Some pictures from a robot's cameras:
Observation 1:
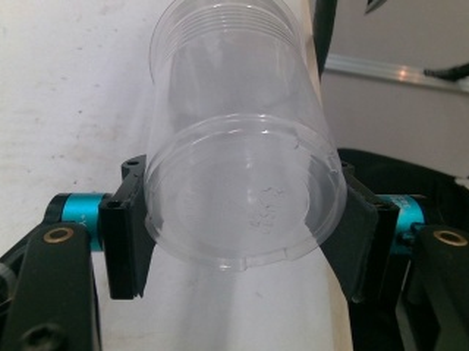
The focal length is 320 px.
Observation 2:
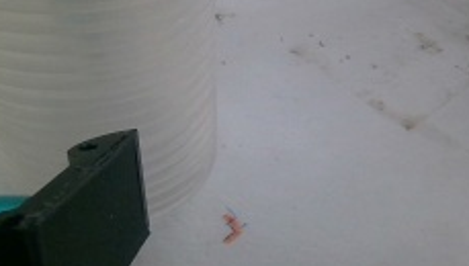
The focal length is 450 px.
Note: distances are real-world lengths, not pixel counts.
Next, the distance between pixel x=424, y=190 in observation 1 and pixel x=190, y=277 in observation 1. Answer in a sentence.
I'd say 31.0 cm.
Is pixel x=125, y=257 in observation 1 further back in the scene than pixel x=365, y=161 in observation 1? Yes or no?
No.
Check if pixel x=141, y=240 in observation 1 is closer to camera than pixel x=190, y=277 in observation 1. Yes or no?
Yes.
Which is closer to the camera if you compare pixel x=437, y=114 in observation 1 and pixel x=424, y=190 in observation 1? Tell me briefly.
Should be pixel x=424, y=190 in observation 1.
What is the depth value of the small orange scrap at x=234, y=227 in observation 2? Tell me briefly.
Looks like 14.5 cm.
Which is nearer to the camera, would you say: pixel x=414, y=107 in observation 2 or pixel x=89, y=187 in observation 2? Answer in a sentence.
Pixel x=89, y=187 in observation 2 is closer to the camera.
